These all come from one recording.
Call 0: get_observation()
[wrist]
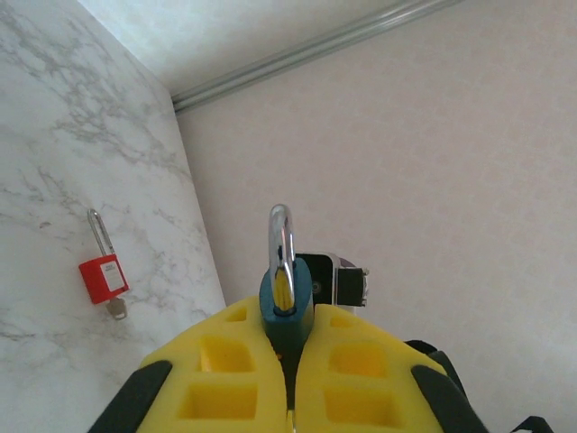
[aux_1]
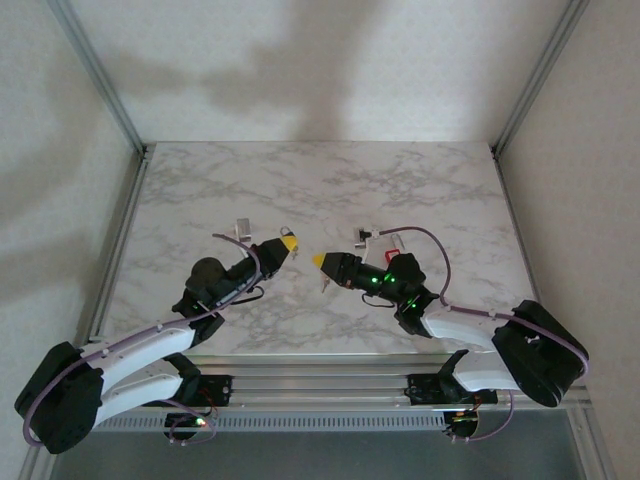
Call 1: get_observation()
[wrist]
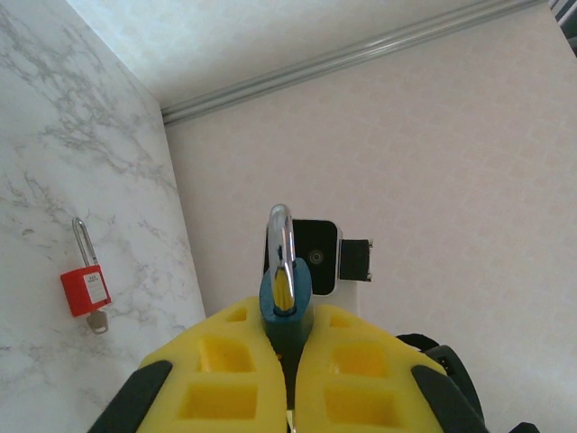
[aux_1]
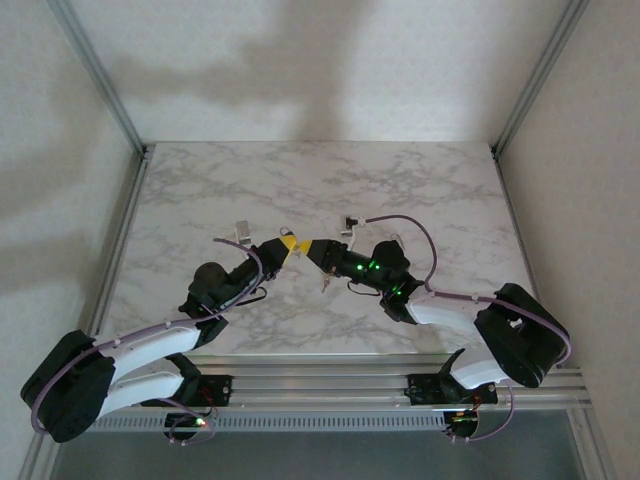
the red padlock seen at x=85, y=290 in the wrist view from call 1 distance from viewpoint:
13.9 inches
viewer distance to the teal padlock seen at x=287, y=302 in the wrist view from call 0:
2.8 inches
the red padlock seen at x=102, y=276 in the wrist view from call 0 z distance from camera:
14.4 inches
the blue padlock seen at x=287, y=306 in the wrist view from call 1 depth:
2.8 inches
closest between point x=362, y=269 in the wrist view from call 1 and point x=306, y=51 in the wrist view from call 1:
Point x=362, y=269 in the wrist view from call 1
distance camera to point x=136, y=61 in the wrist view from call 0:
27.4 inches
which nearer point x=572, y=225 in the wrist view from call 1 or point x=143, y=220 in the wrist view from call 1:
Point x=143, y=220 in the wrist view from call 1
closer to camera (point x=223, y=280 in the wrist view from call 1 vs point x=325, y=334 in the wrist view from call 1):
Point x=325, y=334 in the wrist view from call 1
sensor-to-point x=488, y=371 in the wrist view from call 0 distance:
26.7 inches
